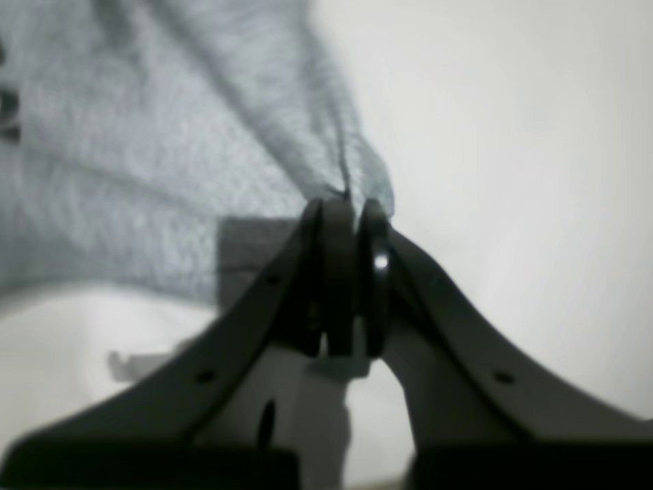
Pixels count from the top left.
Query: Which is farther out, the spot at x=228, y=364 or the spot at x=547, y=239? Tell me briefly.
Result: the spot at x=547, y=239
Query: The spot at x=403, y=197 to the spot at x=567, y=268, how far? Give it in cm. Tell me briefly.
Result: Around 14.9 cm, point to point.
Query: How far would I have to move to get from the spot at x=557, y=347 to the spot at x=593, y=192 in a straight line? Give it in cm. Tell me briefly.
Result: Somewhere around 11.8 cm.
Query: I'd like the distance from the camera to the spot at x=67, y=379. Give it in cm. Tell me briefly.
Result: Approximately 16.6 cm.
